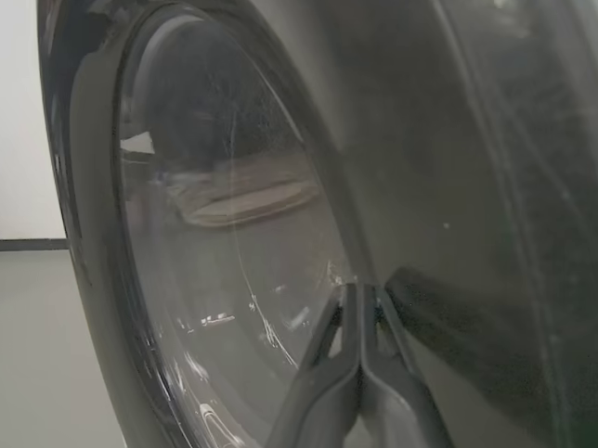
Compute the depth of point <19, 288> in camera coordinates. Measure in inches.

About 49.7 inches from the camera.

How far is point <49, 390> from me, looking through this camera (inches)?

I'd estimate 34.4 inches.

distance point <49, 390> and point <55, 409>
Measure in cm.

approx 6.4 centimeters

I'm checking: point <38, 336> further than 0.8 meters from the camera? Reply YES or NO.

YES.

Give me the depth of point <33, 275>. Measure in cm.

About 135.9 centimeters.

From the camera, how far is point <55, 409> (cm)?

Depth: 82.4 centimeters.

